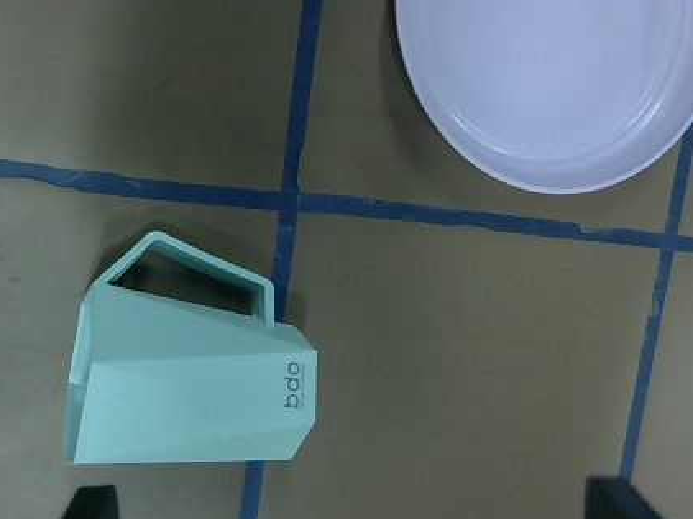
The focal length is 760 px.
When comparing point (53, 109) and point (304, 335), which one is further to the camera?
point (304, 335)

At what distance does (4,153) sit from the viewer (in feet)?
1.139

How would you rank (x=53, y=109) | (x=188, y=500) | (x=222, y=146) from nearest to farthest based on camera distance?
(x=53, y=109), (x=222, y=146), (x=188, y=500)

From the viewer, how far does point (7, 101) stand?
0.343 metres

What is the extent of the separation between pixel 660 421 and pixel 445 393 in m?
0.155

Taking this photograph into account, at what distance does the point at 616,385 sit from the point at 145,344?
306 millimetres

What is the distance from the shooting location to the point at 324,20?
0.385m

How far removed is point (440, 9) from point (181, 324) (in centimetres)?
21.0

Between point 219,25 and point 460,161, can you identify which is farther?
point 460,161

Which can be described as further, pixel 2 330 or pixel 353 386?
pixel 353 386

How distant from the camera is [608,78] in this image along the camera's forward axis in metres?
0.441

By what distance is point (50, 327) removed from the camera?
36.9cm

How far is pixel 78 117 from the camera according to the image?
0.355 metres

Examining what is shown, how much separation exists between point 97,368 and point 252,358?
0.071 meters

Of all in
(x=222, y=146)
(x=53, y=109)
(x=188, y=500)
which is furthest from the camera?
(x=188, y=500)

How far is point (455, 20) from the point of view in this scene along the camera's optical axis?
402 millimetres

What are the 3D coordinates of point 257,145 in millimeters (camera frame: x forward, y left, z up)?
(386, 46, 59)

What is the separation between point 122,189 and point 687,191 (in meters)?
0.337

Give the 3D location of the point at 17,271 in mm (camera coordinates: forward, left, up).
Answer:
(359, 159, -6)

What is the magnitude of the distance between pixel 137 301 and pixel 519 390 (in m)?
0.243

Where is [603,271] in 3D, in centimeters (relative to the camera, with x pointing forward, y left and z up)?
(47.1, -15.3, -0.7)

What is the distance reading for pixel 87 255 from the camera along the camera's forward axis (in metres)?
0.369

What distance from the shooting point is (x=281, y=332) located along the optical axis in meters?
0.373
